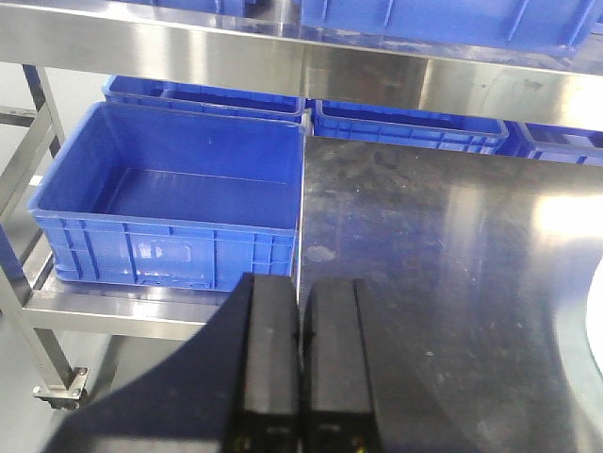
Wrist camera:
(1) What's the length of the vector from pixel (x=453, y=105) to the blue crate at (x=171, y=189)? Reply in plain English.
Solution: It's about 73.0 centimetres.
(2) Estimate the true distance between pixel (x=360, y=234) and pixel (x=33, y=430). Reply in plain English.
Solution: My estimate is 126.1 centimetres.
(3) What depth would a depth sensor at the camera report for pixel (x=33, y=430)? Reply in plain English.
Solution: It's roughly 123.5 centimetres from the lens.
